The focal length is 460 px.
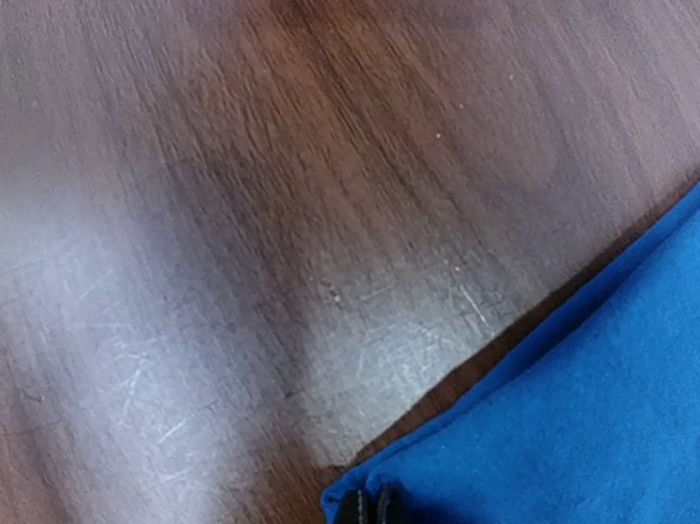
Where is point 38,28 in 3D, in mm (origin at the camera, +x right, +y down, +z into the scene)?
(-98, -73, 108)

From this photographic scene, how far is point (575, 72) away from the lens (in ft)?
0.381

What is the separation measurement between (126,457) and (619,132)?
0.528ft

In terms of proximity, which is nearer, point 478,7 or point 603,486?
point 603,486

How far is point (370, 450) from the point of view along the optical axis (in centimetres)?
10.1

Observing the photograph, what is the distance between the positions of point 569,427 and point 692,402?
3.9 cm

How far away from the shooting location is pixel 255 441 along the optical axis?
0.326 feet

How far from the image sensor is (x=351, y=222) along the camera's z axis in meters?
0.107

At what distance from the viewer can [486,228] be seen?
109mm

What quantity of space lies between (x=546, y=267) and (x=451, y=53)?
0.063 m

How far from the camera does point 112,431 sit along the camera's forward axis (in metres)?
0.097

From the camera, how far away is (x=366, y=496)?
0.293ft

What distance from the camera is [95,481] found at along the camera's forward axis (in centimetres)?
9.5

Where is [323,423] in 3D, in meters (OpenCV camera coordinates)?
(-0.006, 0.037, 0.101)

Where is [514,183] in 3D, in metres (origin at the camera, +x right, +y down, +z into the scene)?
(0.042, -0.020, 0.110)

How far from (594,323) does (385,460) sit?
58 mm

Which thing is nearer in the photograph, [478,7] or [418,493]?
[418,493]

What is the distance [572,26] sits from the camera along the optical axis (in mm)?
118

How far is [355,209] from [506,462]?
0.067 meters
